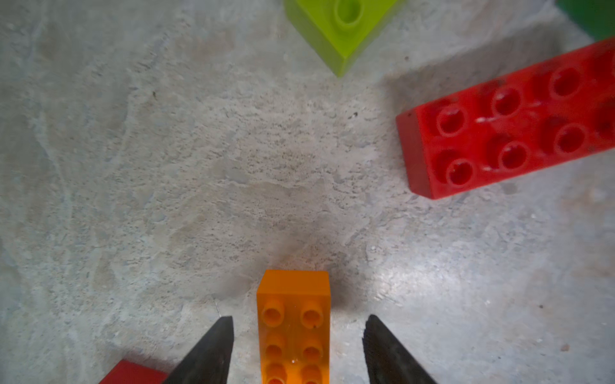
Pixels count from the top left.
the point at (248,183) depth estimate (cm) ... 10.0
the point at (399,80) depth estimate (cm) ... 8.6
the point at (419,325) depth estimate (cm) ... 10.5
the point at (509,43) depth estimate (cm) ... 8.1
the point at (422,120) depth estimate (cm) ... 7.3
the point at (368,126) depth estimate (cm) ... 9.1
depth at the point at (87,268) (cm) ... 11.6
